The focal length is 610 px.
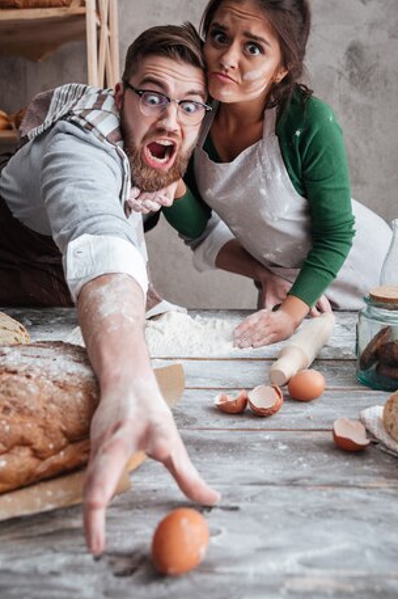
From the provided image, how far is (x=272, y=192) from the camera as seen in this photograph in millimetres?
1741

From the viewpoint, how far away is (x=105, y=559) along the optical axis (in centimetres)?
66

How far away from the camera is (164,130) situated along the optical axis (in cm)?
148

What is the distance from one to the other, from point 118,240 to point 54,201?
0.74ft

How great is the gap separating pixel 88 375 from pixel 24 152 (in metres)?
0.93

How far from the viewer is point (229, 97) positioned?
60.0 inches

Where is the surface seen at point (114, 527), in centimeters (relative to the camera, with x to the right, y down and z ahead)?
(-10, 26, 71)

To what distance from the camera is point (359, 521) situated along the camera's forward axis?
72 cm

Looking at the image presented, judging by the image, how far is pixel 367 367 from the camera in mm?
1124

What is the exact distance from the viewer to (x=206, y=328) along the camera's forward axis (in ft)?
4.75

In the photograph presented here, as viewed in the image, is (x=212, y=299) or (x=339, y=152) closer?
(x=339, y=152)

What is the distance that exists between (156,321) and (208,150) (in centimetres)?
60

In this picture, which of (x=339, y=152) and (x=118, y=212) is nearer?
(x=118, y=212)

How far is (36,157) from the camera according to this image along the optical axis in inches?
59.9

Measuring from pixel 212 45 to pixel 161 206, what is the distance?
0.47 metres

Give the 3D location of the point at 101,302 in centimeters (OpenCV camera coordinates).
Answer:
(-14, 0, 91)

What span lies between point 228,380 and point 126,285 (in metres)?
0.32

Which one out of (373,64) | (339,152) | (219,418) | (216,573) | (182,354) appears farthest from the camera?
(373,64)

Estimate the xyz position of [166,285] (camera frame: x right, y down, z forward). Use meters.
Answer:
(-0.17, -0.08, 3.31)

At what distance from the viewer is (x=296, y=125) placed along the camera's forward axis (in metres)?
1.64

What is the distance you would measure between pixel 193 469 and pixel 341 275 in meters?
1.48

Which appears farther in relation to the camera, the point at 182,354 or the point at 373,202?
the point at 373,202

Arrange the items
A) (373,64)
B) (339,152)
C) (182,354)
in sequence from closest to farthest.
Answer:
(182,354) < (339,152) < (373,64)
